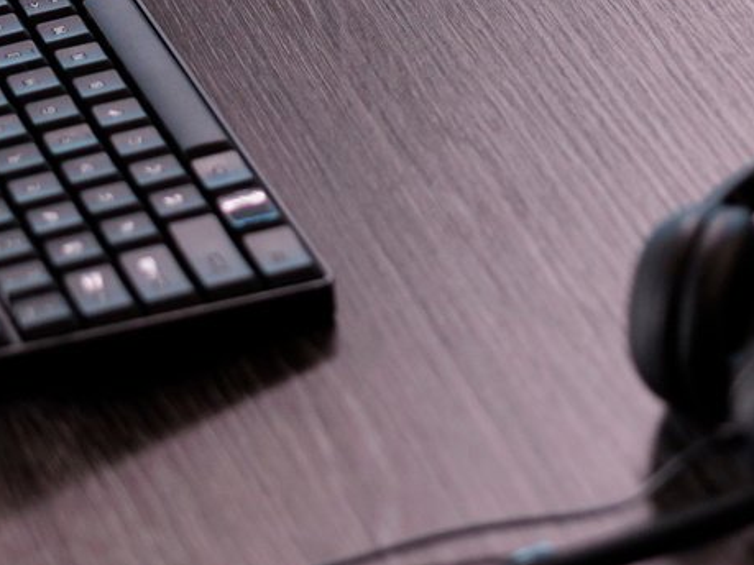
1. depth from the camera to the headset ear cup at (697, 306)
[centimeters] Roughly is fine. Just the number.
128
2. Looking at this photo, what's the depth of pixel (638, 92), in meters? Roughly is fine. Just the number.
1.42
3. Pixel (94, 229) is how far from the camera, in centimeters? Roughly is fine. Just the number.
136
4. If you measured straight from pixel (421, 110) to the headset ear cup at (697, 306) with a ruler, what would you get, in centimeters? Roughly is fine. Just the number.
17
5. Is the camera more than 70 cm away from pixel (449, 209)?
Yep
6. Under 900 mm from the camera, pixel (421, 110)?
Nope
